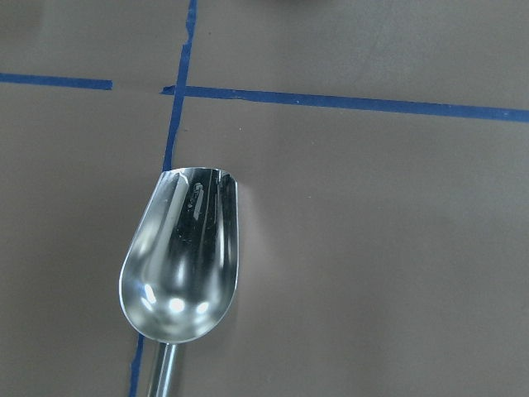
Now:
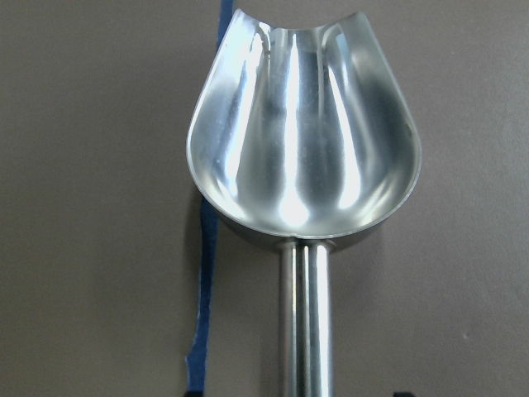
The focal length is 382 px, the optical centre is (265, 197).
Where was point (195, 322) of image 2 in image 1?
[136, 346]
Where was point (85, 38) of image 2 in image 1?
[86, 161]
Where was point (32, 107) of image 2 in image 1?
[58, 208]
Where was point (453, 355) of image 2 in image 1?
[262, 385]
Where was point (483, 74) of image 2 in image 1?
[328, 214]
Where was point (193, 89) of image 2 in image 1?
[146, 205]
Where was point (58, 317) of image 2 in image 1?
[74, 331]
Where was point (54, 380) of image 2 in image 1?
[72, 361]
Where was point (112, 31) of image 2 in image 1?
[102, 157]
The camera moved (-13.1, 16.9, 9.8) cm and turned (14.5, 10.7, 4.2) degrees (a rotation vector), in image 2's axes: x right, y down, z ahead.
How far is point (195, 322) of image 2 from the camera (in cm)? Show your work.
In image 1: (136, 346)
Lens distortion: small
Corrected for the turn = (136, 346) rotated by (-14.5, -10.7, -4.2) degrees = (39, 510)
Parallax in y = 510 - 322 = 188 px
Pixels from centre = 510 - 197 = 313 px
Depth = (focal length * move down - pixels from centre * move ahead) / parallax = (382 * 16.9 - 313 * 9.8) / 188 = (6455.8 - 3067.4) / 188 = 3388.4 / 188 = 18.0 cm
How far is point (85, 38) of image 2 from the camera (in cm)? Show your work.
In image 1: (86, 161)
Lens distortion: small
Corrected for the turn = (86, 161) rotated by (-14.5, -10.7, -4.2) degrees = (-13, 278)
Parallax in y = 278 - 38 = 240 px
Pixels from centre = 278 - 197 = 81 px
Depth = (focal length * move down - pixels from centre * move ahead) / parallax = (382 * 16.9 - 81 * 9.8) / 240 = (6455.8 - 793.8) / 240 = 5662 / 240 = 23.6 cm
